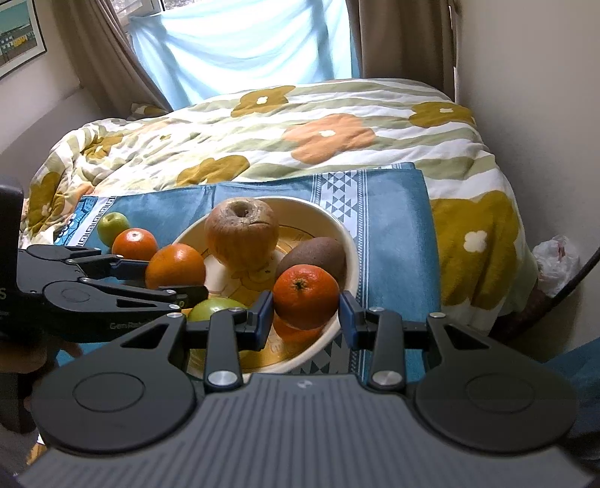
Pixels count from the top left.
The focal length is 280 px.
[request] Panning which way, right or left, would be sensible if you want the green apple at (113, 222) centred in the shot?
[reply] left
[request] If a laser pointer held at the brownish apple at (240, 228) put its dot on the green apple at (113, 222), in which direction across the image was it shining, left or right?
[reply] left
